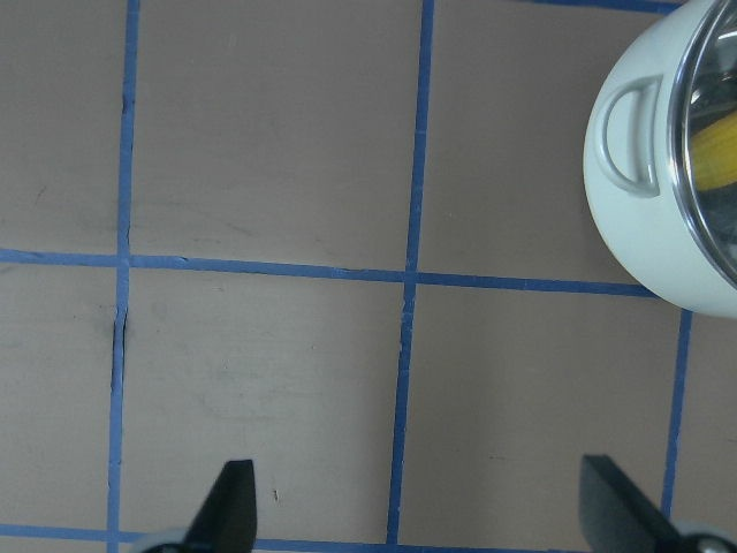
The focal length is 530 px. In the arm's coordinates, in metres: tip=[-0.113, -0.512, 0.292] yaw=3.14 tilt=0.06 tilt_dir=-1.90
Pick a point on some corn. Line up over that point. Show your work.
Corn: pixel (715, 143)
Spot straight below the gripper: (379, 330)
Gap right in the image ~ 0.236 m
Gap up in the image ~ 0.140 m
Image right, in the arm's axes = (cos(yaw), sin(yaw)) = (cos(3.14), sin(3.14)) = (-1.000, 0.002)
Image up, in the arm's axes = (-sin(yaw), cos(yaw)) = (-0.002, -1.000)
Move = gap right * image right + gap up * image up = 0.236 * (-1.000, 0.002) + 0.140 * (-0.002, -1.000) = (-0.236, -0.140) m
Target = tip + move = (-0.113, -0.512) + (-0.236, -0.140) = (-0.349, -0.652) m
Distance to move = sqrt((-0.236)**2 + (-0.140)**2) = 0.274 m
Already lined up (within 0.02 m)? 0.274 >= 0.02, so no
